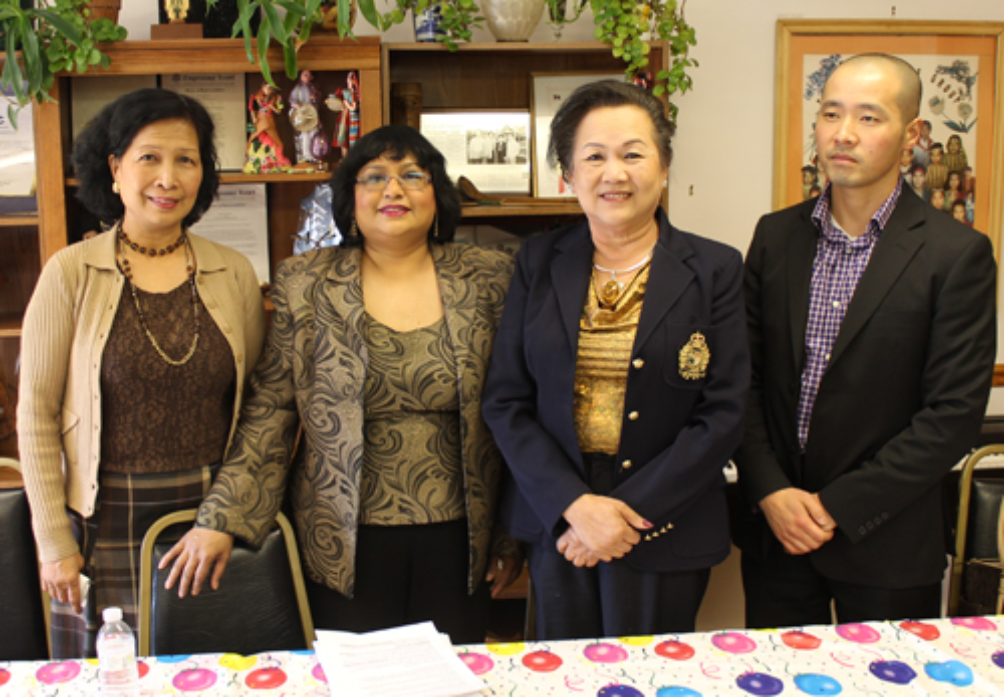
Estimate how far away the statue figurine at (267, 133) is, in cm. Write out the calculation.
Edge pixels: (264, 82), (275, 170)
Physical size: about 29.0 cm
Size in pixels = sqrt((275 - 264)^2 + (170 - 82)^2) = 89 px
Focal length: about 820 px
Depth = focal length * physical size / size in pixels = 820 * 29.0 / 89 = 267.2 cm
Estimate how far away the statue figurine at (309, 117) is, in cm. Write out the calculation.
Edge pixels: (301, 70), (317, 163)
Physical size: about 30.5 cm
Size in pixels = sqrt((317 - 301)^2 + (163 - 70)^2) = 94 px
Depth = focal length * physical size / size in pixels = 820 * 30.5 / 94 = 266.1 cm
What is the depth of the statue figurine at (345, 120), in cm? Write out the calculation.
Edge pixels: (347, 73), (347, 151)
Physical size: about 24.9 cm
Size in pixels = 151 - 73 = 78 px
Depth = focal length * physical size / size in pixels = 820 * 24.9 / 78 = 261.8 cm
